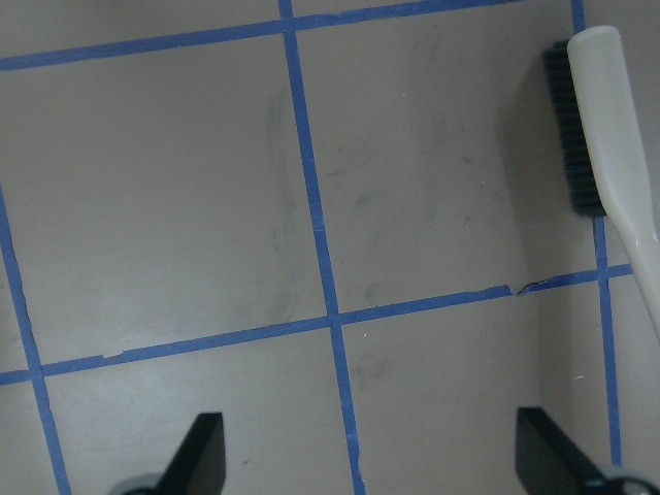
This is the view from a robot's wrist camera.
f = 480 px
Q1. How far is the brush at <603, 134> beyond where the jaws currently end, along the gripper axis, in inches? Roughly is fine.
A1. 8

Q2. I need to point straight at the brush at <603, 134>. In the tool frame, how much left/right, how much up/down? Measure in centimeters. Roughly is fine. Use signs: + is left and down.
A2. -18, -12

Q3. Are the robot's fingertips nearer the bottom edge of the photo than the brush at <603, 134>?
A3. yes

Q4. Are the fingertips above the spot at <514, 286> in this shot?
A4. no

